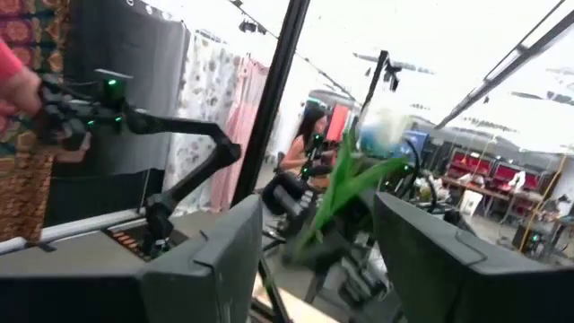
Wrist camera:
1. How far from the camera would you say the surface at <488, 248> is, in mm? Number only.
66
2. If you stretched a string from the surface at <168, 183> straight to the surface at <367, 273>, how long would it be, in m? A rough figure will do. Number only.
2.82
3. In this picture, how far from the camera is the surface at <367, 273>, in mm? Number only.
341
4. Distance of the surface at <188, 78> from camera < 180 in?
yes
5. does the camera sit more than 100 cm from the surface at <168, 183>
yes
